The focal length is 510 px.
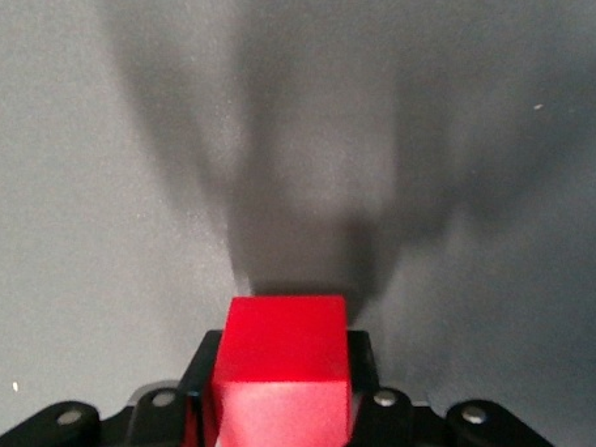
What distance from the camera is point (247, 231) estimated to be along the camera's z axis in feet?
0.53

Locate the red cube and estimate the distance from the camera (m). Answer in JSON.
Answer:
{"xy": [281, 384], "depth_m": 0.125}

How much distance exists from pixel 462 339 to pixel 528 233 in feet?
0.15

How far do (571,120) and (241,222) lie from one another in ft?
0.33

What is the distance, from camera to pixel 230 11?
12.7cm

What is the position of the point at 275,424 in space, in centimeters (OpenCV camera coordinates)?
(-0.6, 5.0, 13.0)

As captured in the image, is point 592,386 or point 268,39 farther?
point 592,386

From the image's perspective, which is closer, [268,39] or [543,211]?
[268,39]

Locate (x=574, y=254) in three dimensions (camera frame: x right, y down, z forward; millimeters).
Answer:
(90, 10, 162)

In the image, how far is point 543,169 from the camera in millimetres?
147

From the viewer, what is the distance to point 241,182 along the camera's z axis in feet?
0.50

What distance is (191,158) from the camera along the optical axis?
0.15 meters

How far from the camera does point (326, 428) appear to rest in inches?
5.14

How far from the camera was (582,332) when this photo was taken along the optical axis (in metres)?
0.18

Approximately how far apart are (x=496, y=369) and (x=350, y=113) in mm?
115

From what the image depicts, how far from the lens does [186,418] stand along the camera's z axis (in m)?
0.12

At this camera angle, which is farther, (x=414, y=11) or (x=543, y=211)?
(x=543, y=211)

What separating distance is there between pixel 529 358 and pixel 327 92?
4.94 inches
